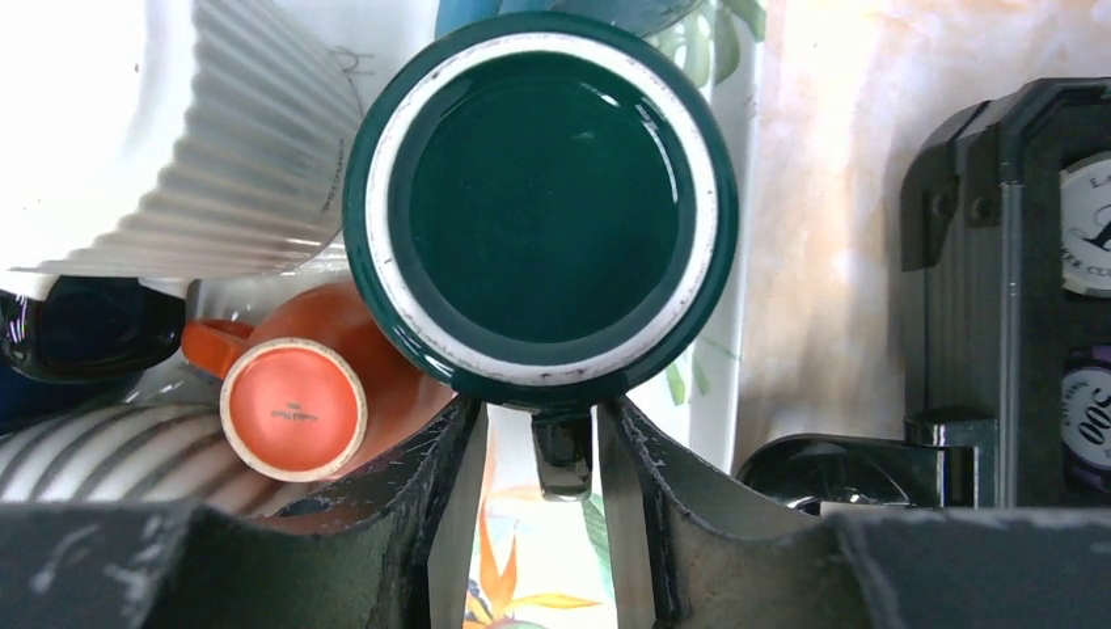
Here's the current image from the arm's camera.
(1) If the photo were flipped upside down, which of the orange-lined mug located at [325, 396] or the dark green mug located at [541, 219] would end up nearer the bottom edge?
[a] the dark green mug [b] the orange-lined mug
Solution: a
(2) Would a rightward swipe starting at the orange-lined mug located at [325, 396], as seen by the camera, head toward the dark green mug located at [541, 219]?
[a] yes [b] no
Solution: a
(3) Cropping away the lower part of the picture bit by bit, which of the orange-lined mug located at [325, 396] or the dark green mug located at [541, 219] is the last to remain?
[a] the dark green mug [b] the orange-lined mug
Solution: a
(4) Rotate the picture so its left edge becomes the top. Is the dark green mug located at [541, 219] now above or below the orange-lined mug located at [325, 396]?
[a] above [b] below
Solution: b
